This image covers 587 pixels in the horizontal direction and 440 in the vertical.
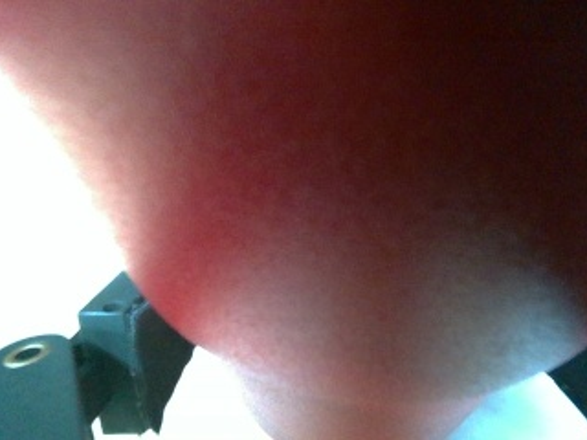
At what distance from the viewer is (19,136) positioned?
0.923 feet

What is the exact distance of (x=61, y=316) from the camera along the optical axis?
18.6cm

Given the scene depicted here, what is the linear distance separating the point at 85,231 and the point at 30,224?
0.032 m

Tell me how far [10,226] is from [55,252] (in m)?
0.037

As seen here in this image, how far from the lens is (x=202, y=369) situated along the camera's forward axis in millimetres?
164

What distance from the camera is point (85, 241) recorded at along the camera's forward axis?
215mm

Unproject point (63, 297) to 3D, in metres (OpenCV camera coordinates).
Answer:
(-0.107, 0.036, 0.192)

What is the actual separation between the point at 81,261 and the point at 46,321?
3.3 cm

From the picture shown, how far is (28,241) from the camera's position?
217 mm

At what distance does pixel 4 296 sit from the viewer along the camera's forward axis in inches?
7.66

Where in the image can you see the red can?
[371,184]

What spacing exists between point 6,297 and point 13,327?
18 millimetres

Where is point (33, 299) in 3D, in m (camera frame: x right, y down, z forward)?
(-0.120, 0.037, 0.192)

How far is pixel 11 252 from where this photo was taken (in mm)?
212

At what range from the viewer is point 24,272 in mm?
203
